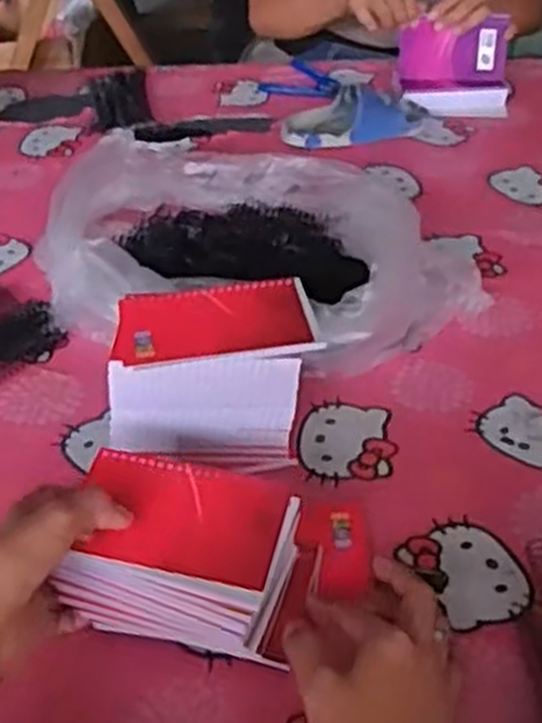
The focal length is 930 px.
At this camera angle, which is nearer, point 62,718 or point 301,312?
point 62,718

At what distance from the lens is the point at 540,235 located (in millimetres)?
934

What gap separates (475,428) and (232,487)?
0.228 m

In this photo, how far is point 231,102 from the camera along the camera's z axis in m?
1.209

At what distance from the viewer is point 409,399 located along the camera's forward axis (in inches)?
29.47

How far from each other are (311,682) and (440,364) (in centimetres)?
34.8

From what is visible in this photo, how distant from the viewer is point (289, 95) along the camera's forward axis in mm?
1218

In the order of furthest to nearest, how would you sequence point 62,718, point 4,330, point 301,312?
point 4,330, point 301,312, point 62,718

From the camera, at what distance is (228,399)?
65.6 centimetres

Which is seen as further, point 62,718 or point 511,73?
point 511,73

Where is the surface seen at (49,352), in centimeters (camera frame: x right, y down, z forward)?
(-19.4, -0.9, 81.3)

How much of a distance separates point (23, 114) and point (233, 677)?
2.889ft

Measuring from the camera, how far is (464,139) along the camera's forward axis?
1101 millimetres

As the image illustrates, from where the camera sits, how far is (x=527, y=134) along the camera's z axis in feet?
3.640

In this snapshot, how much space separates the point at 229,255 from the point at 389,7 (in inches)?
19.83

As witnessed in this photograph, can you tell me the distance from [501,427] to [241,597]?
0.914 feet

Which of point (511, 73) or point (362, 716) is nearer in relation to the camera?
point (362, 716)

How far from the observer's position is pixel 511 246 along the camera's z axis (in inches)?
36.16

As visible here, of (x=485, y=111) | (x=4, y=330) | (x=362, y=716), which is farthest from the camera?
(x=485, y=111)

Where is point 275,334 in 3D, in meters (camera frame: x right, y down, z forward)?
(0.003, -0.019, 0.653)

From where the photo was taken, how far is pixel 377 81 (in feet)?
4.111

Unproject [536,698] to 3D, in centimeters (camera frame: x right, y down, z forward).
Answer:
(15.4, 19.4, 55.2)

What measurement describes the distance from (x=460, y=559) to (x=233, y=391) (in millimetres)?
190
